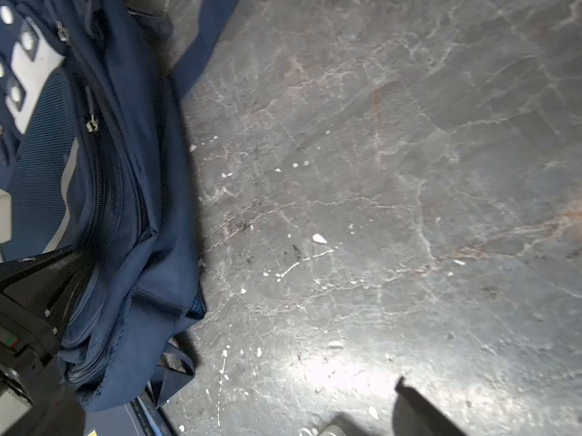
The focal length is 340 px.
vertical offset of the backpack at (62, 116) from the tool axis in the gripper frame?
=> 2.9 cm up
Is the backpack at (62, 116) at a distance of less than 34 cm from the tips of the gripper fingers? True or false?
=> true
